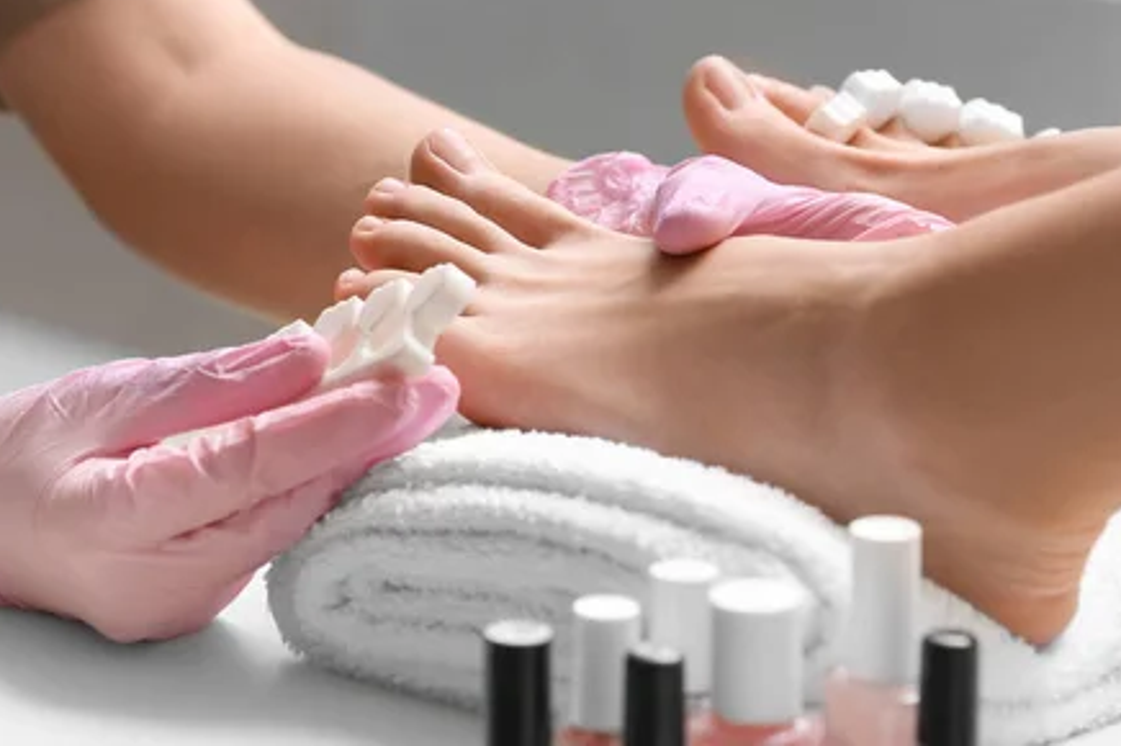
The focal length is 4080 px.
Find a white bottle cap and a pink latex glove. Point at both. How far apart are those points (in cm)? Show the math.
White bottle cap: pixel (885, 600), depth ≈ 98.5 cm
Pink latex glove: pixel (124, 487), depth ≈ 107.2 cm
Gap in the image plane ≈ 19.4 cm
Depth gap = 107.2 - 98.5 = 8.7 cm
Total distance = √(gap in the image plane² + depth gap²) = √(19.4² + 8.7²) = 21.3 cm
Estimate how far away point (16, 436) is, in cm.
110.8
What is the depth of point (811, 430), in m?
1.07
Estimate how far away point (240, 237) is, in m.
1.40
